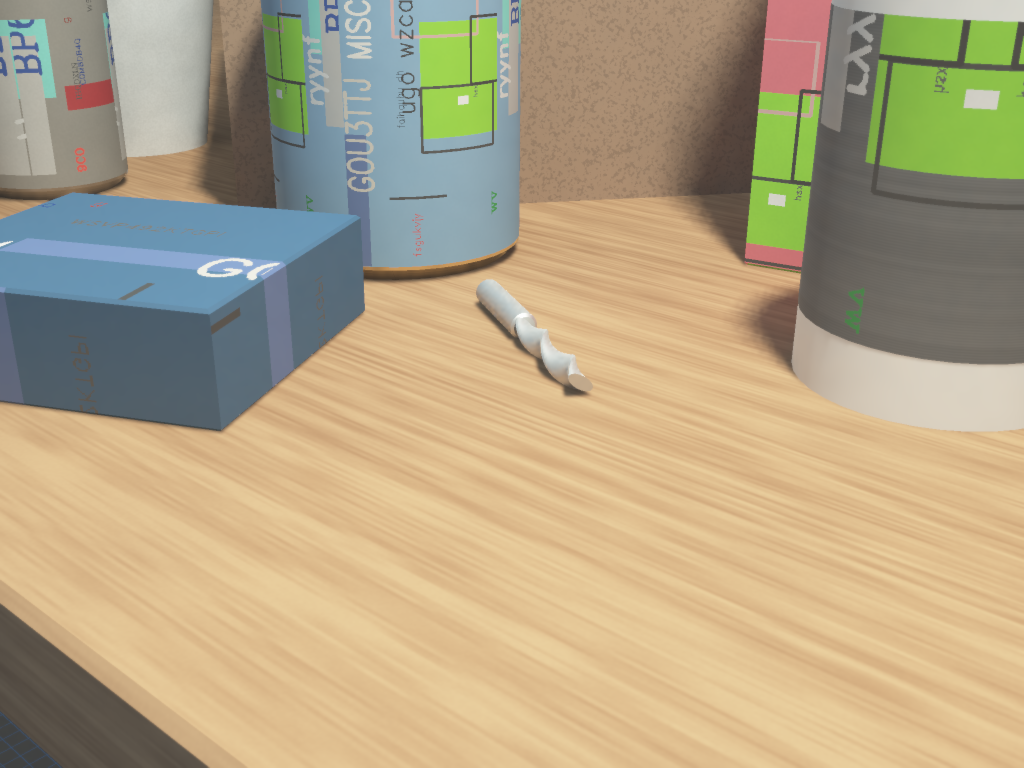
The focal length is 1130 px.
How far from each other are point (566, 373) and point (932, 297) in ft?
0.253

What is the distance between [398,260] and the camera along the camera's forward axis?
31.7 centimetres

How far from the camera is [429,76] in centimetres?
29.9

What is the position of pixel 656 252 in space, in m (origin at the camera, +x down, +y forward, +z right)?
(-0.041, 0.350, 0.045)

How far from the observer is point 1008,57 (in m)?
0.204

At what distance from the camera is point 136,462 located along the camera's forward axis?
218mm

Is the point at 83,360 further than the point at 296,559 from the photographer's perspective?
Yes

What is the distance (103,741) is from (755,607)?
0.100 metres

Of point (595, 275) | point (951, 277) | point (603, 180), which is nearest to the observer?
point (951, 277)

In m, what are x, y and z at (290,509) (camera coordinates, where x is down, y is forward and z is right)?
(0.022, 0.201, -0.039)

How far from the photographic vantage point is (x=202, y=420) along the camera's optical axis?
0.754 feet

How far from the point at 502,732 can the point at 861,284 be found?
13.0 centimetres

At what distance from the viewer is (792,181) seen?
0.322 m

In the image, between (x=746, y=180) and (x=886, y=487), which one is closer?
(x=886, y=487)

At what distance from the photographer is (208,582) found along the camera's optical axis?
7.08 inches

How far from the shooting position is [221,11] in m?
0.361

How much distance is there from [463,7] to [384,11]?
0.021 m
